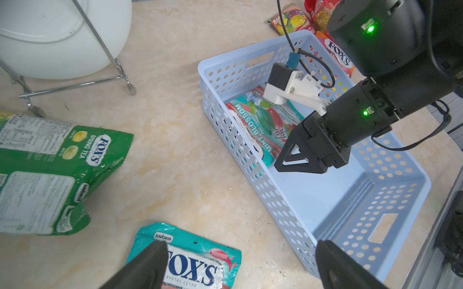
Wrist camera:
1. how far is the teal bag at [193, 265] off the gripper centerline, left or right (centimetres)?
left: 5.3
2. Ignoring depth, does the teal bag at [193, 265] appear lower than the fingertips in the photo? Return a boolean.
true
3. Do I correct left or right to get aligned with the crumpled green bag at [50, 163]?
left
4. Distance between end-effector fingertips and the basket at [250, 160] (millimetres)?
128
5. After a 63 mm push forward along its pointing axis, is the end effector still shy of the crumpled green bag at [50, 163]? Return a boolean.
true
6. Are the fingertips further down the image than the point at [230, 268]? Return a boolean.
false
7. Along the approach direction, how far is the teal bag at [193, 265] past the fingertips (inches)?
2.2
